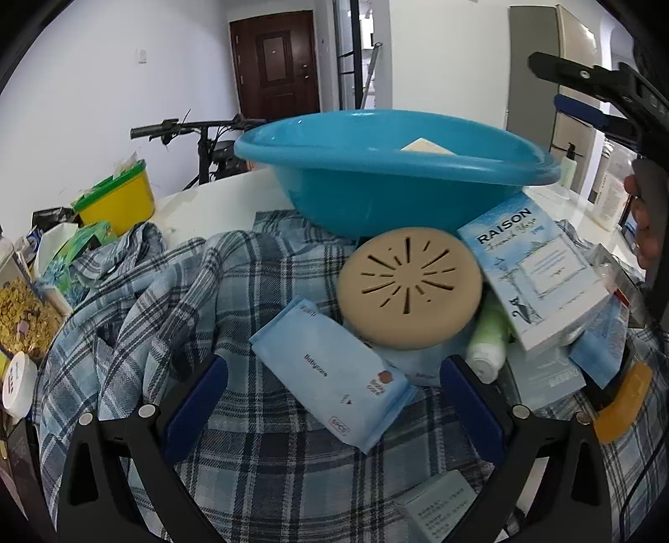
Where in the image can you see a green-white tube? (x=487, y=351)
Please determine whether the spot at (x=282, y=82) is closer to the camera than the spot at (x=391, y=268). no
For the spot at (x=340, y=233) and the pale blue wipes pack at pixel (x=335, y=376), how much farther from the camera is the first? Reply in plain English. Close to 10.9 centimetres.
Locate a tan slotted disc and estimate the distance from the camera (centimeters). (x=408, y=286), 13.2 centimetres
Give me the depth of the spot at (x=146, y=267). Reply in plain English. 18.2 centimetres or so.
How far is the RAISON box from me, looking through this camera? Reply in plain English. Roughly 10.3 centimetres from the viewpoint.
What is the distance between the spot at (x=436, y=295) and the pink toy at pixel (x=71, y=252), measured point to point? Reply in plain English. This image doesn't seem to have a pink toy in it.
